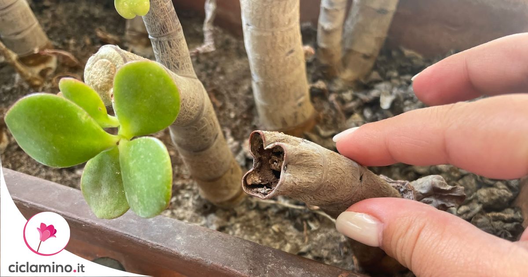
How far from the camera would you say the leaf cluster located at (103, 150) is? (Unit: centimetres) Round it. Maybe 16 centimeters.
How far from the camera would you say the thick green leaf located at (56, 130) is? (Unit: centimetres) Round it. Maybe 15 centimeters.
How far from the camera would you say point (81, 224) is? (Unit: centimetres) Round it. Maybe 21 centimeters.
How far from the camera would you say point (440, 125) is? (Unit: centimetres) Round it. Maybe 17 centimeters.
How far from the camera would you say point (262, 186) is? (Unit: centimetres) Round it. Maybe 15 centimeters.
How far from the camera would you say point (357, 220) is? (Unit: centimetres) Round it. Maybe 18 centimeters.
